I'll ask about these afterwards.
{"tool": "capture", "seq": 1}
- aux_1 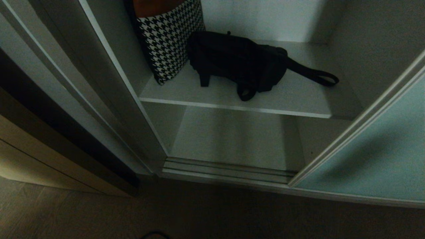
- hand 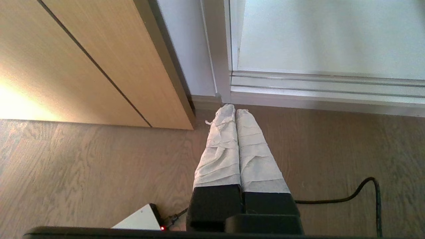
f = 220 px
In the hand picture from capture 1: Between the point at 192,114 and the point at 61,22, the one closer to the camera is the point at 61,22.
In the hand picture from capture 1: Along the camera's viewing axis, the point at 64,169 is 73.8 cm out.
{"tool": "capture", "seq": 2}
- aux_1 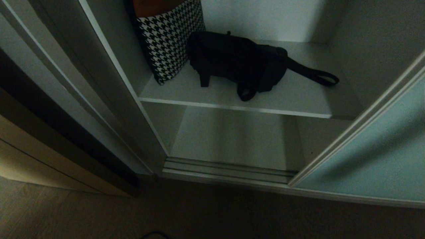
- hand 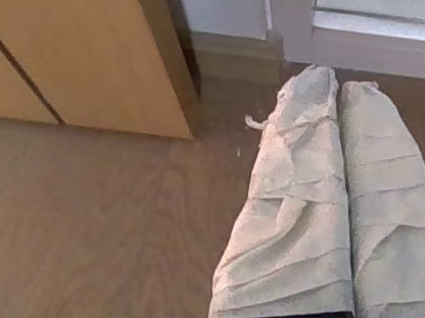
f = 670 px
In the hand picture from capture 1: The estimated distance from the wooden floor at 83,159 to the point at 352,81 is 96.0 cm.
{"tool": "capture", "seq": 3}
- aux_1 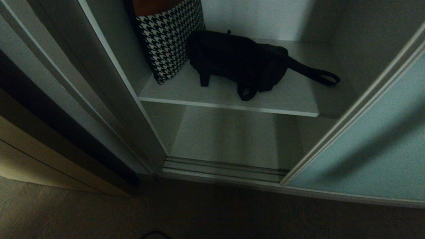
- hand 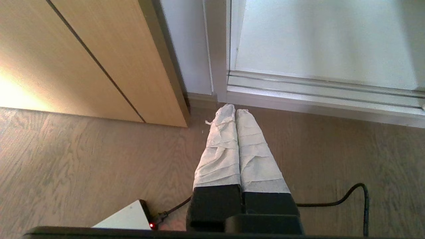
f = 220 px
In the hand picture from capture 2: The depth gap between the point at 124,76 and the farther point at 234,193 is 11.1 cm.
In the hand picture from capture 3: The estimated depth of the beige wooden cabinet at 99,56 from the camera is 45.0 cm.
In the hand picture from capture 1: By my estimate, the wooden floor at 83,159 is 74.9 cm from the camera.
